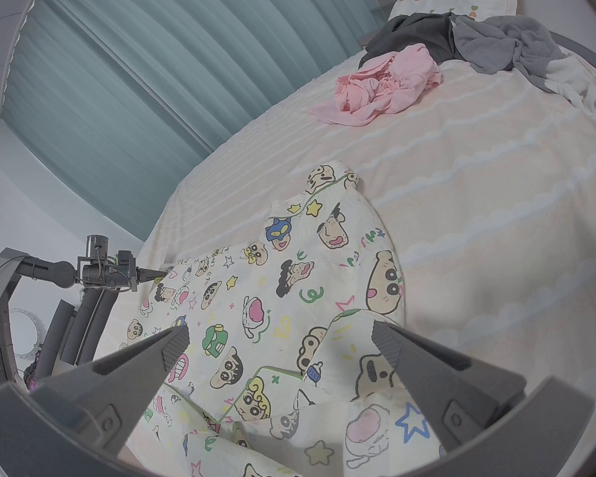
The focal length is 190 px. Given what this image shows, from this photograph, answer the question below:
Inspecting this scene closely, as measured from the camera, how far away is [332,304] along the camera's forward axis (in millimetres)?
177

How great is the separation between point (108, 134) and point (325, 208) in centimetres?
195.3

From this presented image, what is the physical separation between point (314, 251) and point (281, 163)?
29.5cm

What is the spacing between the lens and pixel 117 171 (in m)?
1.284

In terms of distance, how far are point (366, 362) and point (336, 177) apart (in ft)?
0.709

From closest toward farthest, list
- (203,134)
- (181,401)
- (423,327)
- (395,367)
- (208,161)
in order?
(395,367) → (423,327) → (181,401) → (208,161) → (203,134)

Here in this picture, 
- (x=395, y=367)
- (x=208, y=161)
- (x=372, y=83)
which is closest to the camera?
(x=395, y=367)

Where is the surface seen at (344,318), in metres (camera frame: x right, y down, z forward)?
(0.039, 0.065, 0.154)

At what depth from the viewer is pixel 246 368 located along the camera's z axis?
18.3cm

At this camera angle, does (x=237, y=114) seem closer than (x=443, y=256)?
No

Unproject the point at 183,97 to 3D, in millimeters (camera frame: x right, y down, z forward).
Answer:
(-773, -980, 1011)

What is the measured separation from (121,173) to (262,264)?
6.553 feet

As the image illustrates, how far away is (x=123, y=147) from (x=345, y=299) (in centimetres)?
196.8

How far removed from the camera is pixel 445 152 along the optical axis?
0.196 meters

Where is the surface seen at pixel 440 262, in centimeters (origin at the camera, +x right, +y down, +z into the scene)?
(12.3, 2.1, 14.8)

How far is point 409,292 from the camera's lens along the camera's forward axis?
0.152 meters

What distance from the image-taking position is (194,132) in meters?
1.210

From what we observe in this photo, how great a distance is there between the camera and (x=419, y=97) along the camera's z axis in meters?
0.283

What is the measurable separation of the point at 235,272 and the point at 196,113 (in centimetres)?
140.1

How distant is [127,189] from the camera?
1.451 metres

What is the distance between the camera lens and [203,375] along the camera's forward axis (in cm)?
20.8

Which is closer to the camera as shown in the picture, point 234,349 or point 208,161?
point 234,349

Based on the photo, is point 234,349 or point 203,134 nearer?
point 234,349
